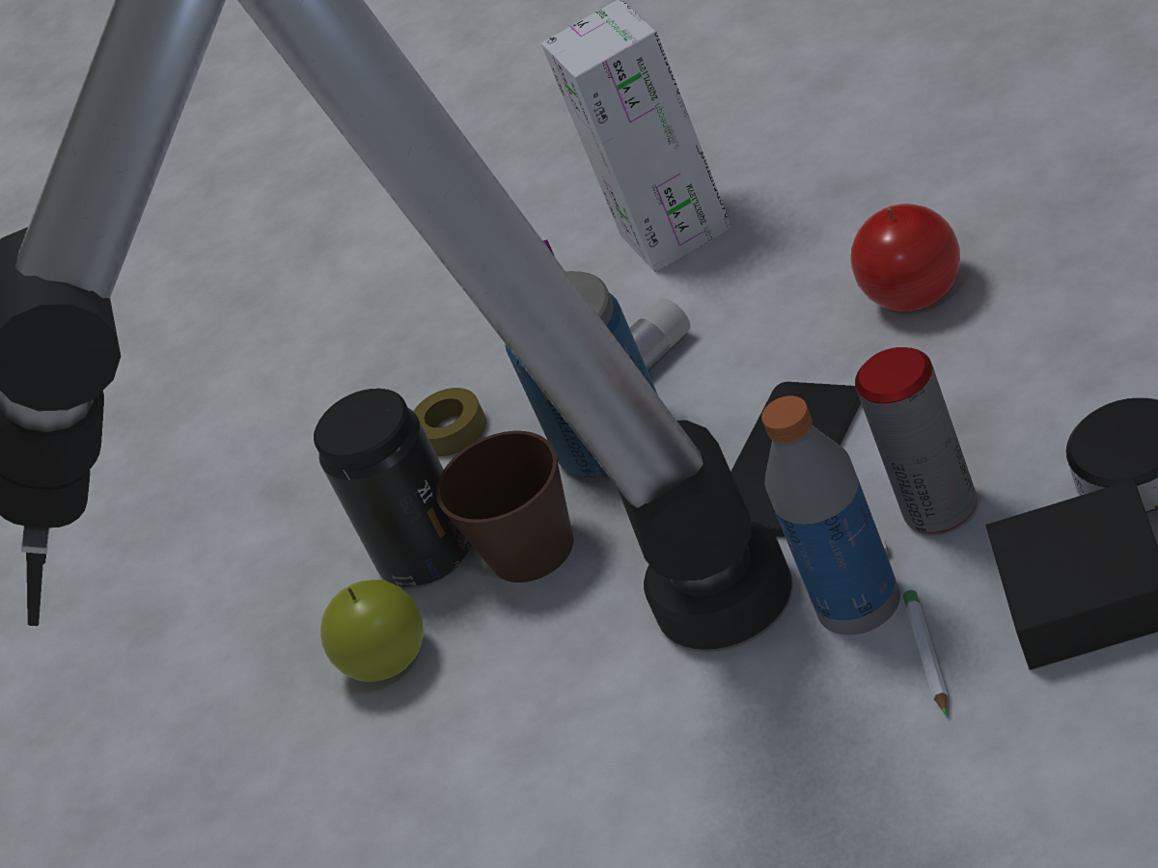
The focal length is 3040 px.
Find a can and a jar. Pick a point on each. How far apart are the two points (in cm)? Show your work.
Can: pixel (916, 439), depth ≈ 202.7 cm
Jar: pixel (389, 486), depth ≈ 215.5 cm
Offset in the image plane ≈ 36.1 cm
Depth offset = 215.5 - 202.7 = 12.8 cm
Total distance = √(offset in the image plane² + depth offset²) = √(36.1² + 12.8²) = 38.3 cm
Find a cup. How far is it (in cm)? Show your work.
Pixel: (510, 503)
Opposite edges: (470, 445), (565, 559)
Size in the image = √((565 - 470)² + (559 - 445)²) = 148 px
True size ≈ 10.7 cm
Depth = focal length × true size / size in the image = 3040 × 10.7 / 148 = 219.8 cm
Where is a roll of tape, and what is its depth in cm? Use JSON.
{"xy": [448, 409], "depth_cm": 235.0}
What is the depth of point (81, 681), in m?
2.27
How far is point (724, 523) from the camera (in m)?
2.01
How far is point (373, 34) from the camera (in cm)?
176.4
